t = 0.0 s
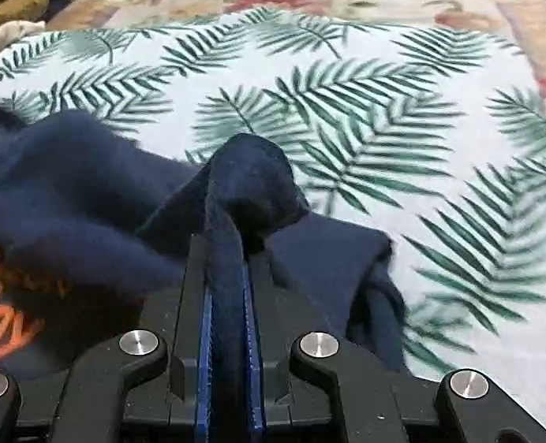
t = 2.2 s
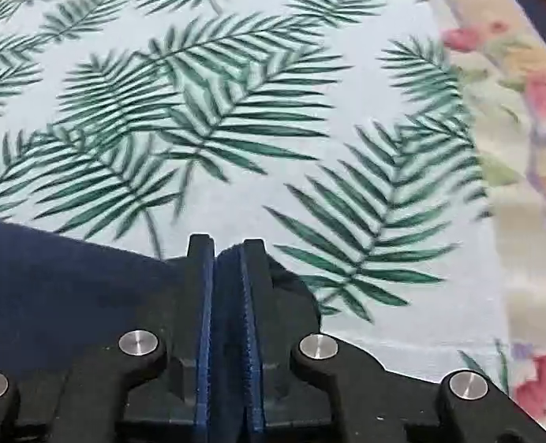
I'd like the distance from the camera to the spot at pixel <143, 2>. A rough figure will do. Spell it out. Thirty-four centimetres.
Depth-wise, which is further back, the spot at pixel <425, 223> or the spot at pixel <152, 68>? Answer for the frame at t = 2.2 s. The spot at pixel <152, 68>.
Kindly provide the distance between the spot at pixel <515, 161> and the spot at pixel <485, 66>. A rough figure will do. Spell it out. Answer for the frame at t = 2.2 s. Twenty-two centimetres.
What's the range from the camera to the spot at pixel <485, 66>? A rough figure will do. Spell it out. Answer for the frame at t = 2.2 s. Seventy centimetres.
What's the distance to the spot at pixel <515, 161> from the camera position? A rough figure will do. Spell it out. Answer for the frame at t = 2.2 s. Fifty-six centimetres.
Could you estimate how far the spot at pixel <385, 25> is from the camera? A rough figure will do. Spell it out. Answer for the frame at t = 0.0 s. Thirty-nine centimetres.
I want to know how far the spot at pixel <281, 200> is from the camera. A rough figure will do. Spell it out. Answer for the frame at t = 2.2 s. Twenty-one centimetres.
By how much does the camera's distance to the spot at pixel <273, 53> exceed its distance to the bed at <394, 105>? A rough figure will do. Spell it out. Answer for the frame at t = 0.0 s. Six centimetres.
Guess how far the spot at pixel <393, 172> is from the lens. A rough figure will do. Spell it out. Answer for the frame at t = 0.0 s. Twenty-seven centimetres.
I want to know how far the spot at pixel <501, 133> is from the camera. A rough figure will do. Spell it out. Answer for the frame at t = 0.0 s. Twenty-eight centimetres.
